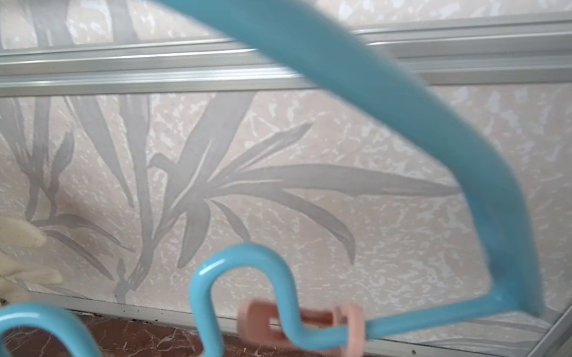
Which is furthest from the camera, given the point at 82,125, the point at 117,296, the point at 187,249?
the point at 117,296

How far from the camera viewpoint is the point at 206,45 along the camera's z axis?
28.1 centimetres

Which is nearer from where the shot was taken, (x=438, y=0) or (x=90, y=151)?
(x=438, y=0)

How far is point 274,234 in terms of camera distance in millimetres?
427

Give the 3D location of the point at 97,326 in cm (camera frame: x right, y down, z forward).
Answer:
(-30.2, 22.1, 51.4)

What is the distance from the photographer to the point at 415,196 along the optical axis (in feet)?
1.221

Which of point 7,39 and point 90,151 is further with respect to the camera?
point 90,151

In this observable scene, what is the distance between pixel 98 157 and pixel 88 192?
0.065 metres

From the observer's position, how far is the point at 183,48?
27.9cm

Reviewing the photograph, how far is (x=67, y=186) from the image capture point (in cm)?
41.8

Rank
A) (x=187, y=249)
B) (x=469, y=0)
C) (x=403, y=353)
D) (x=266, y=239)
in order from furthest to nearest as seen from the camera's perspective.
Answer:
1. (x=403, y=353)
2. (x=187, y=249)
3. (x=266, y=239)
4. (x=469, y=0)

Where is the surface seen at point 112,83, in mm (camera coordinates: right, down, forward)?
(-146, -74, 282)

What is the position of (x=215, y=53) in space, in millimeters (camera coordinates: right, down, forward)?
(-57, -91, 277)

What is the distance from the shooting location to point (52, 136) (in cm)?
37.0

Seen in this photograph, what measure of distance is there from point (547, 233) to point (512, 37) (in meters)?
0.215

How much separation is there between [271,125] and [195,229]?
0.178 meters

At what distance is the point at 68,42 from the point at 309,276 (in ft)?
1.208

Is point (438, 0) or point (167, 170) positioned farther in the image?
point (167, 170)

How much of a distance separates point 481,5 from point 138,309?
0.567 meters

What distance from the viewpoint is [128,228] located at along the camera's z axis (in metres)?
0.454

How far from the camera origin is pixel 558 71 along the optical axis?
0.253 m

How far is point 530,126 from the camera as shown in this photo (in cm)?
31.6

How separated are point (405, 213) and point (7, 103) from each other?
1.450ft
